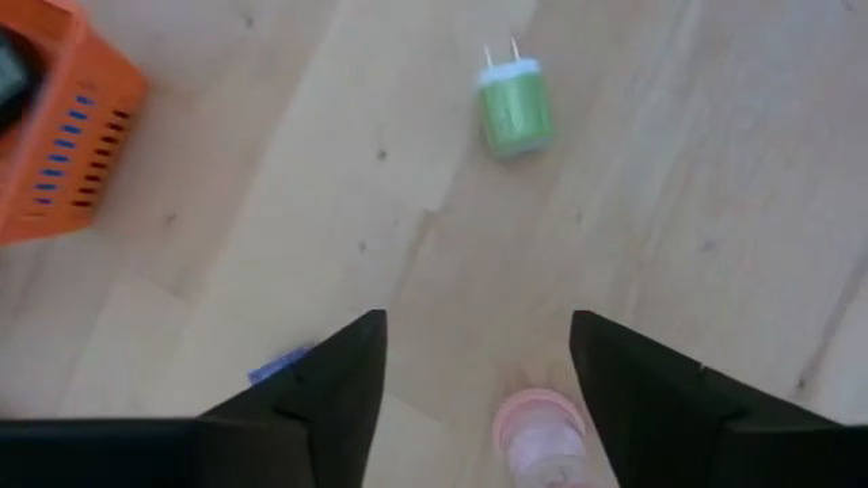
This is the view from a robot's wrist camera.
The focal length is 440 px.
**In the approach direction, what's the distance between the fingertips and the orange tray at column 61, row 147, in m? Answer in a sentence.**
Counting only the direction the gripper points, the orange tray at column 61, row 147 is ahead of the jaw tips by 0.098 m.

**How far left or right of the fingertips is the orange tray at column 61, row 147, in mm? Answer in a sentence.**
Taken left-right from the claw, the orange tray at column 61, row 147 is located 176 mm to the left.

